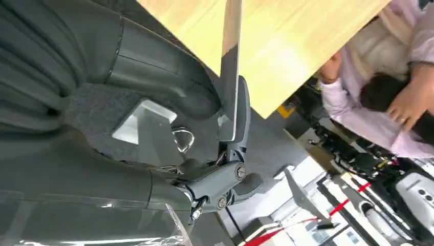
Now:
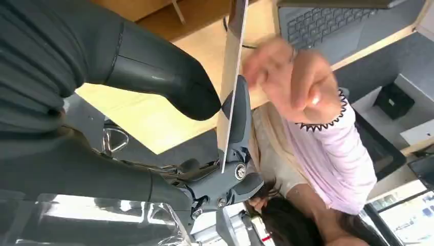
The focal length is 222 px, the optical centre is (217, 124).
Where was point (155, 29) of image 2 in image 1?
out of view
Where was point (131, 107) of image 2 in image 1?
[246, 62]
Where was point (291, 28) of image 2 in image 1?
out of view
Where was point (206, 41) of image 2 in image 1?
out of view
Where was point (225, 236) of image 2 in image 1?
[308, 206]
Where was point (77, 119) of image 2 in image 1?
[150, 128]
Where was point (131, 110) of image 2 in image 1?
[246, 67]
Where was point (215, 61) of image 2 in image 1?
out of view
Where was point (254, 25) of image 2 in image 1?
out of view
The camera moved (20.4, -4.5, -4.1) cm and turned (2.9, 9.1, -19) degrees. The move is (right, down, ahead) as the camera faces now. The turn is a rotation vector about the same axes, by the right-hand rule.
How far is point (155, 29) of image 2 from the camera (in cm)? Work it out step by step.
In image 1: out of view, so can't triangulate
Estimated depth ~ 24.8 cm
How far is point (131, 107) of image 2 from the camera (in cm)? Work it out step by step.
In image 1: (246, 62)
Lens distortion: small
With the camera's turn undone = (246, 62) rotated by (-2.9, -9.1, 19) degrees = (227, 81)
Disparity in x = 227 - 131 = 96 px
Pixels from centre = 227 - 217 = 10 px
Depth = (focal length * move right - pixels from centre * move ahead) / disparity = (222 * 20.4 - 10 * (-4.1)) / 96 = (4528.8 - (-41)) / 96 = 4569.8 / 96 = 47.6 cm
